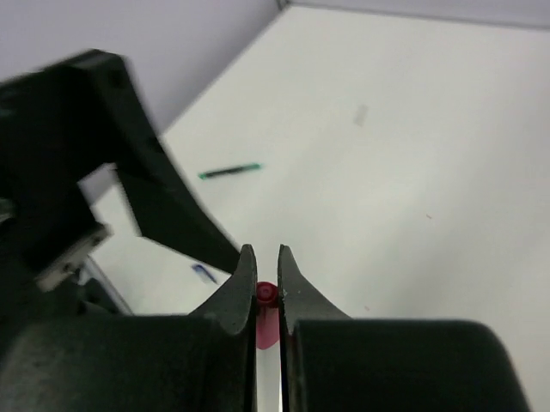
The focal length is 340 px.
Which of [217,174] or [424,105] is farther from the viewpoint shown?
[217,174]

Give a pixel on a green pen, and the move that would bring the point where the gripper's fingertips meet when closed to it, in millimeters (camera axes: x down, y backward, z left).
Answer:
[229, 172], offset (-80, -425, 72)

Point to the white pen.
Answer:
(268, 294)

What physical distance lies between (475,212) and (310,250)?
8.00 inches

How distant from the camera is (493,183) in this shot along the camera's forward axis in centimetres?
40.6

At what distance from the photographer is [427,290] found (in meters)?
0.370

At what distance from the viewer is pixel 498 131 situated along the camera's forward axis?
0.440 meters

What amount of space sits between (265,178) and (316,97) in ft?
0.603

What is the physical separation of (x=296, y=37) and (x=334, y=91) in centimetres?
21.9

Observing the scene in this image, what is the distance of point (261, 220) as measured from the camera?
1.637 ft

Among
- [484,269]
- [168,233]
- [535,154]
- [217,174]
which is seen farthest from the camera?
[217,174]

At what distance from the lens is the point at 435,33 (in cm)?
57.8

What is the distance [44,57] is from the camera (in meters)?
0.559

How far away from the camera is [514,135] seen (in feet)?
1.406

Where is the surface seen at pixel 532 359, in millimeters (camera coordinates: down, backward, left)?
(141, -308, -239)

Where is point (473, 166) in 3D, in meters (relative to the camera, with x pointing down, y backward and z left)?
(-0.052, -0.426, -0.256)

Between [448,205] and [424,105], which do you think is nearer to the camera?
[448,205]

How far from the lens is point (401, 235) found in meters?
0.413

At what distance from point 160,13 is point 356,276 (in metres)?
0.623
